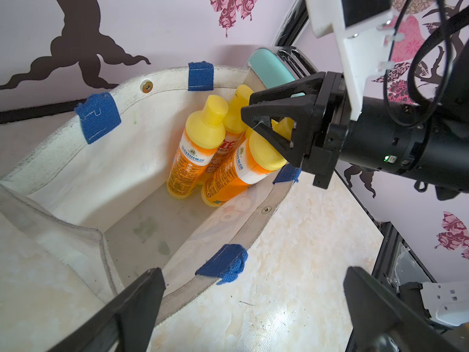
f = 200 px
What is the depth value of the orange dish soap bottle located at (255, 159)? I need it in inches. ~9.1 in
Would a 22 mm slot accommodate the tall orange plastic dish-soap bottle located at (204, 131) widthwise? no
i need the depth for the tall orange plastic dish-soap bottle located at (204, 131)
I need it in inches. ~10.1 in
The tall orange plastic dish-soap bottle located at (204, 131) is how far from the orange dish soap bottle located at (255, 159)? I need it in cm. ~7.9 cm
